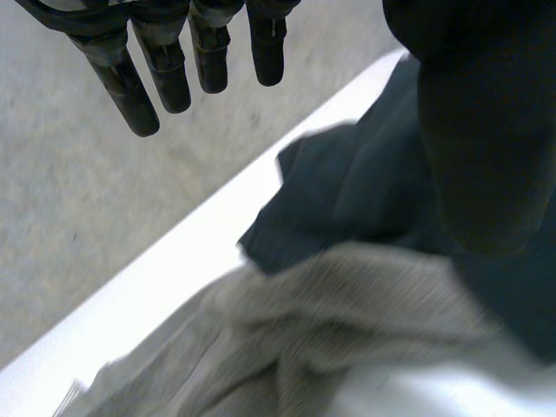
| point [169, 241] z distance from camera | 59.5cm |
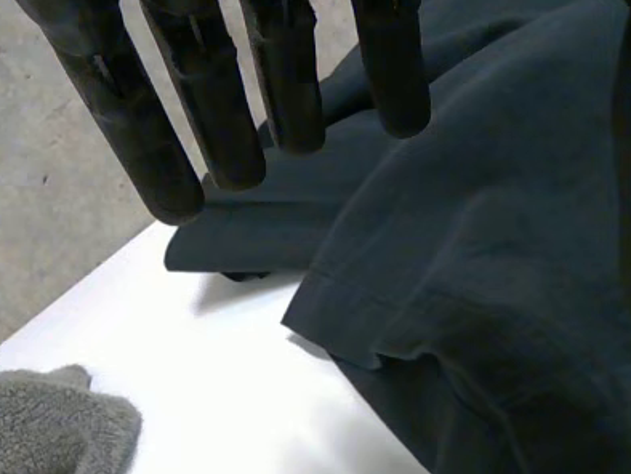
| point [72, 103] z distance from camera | 67.0cm |
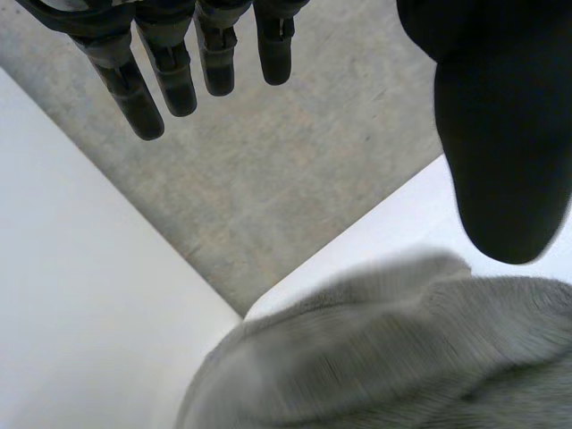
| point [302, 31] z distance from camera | 51.4cm |
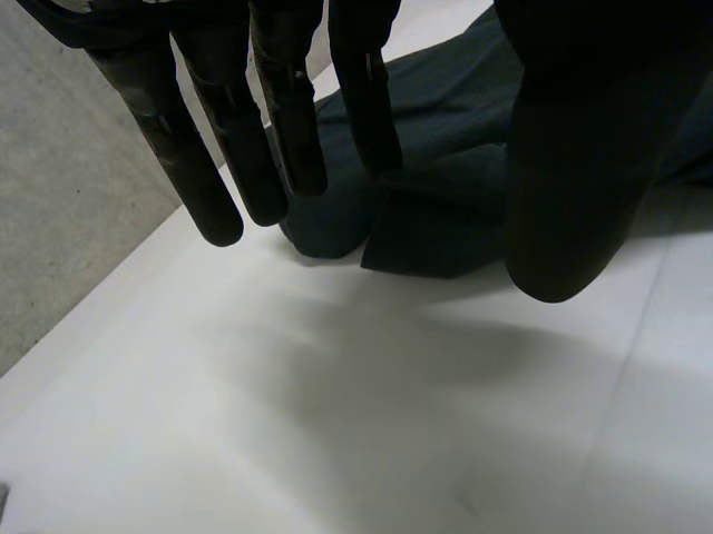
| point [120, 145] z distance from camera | 51.7cm |
